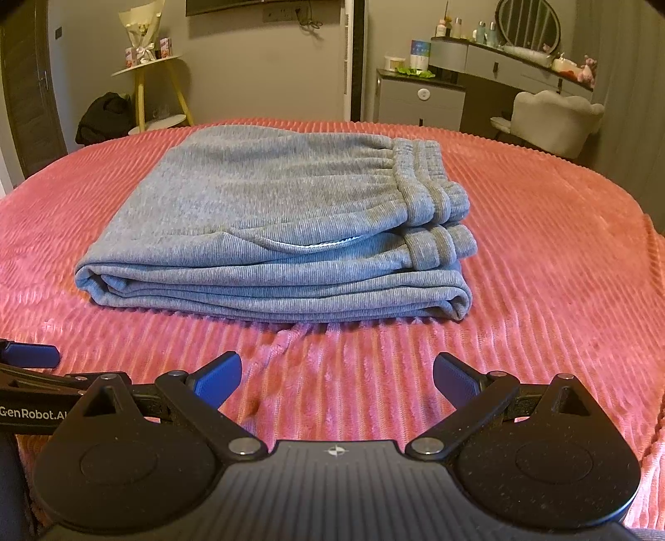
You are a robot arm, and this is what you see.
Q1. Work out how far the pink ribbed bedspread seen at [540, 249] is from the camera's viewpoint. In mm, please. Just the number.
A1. 285

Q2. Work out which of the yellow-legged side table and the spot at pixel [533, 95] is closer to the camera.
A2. spot at pixel [533, 95]

